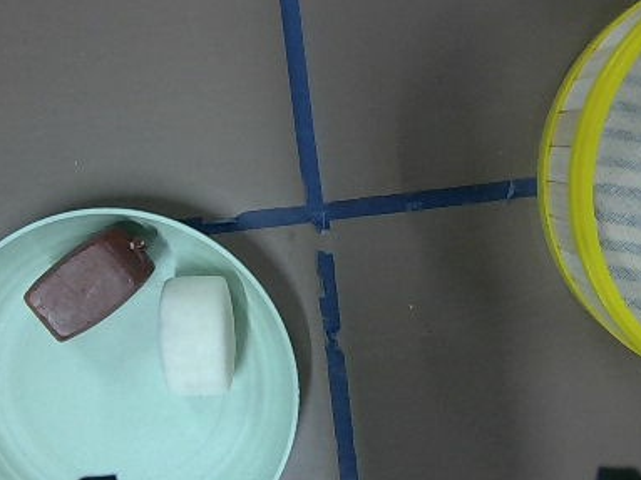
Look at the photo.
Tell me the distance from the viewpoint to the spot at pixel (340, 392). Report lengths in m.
approx. 0.443 m
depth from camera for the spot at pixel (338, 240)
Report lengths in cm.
approx. 43.2 cm
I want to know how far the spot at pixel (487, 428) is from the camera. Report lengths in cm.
approx. 44.5 cm
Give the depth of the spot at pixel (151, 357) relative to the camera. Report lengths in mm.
approx. 436 mm
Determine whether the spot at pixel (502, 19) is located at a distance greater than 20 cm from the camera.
yes
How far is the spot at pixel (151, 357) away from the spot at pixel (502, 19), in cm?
approx. 26.8 cm
